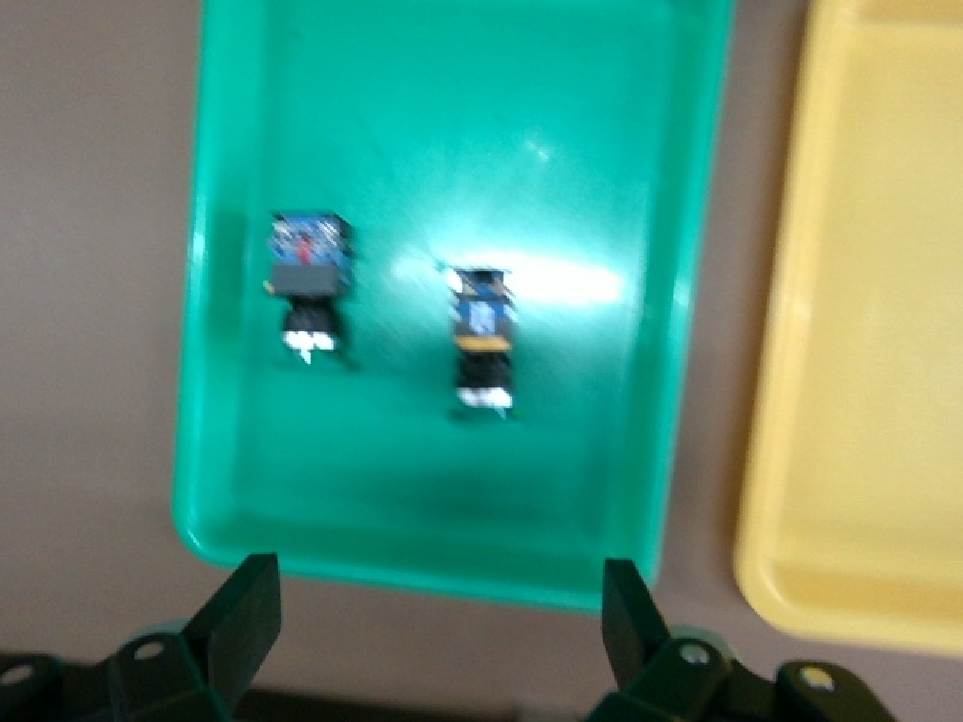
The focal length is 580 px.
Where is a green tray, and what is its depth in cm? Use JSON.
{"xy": [522, 136], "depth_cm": 30.1}
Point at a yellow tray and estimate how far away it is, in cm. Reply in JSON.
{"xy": [850, 525], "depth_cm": 31.0}
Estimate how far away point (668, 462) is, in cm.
31.2
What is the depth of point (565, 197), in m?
0.30
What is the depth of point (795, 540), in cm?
31.3
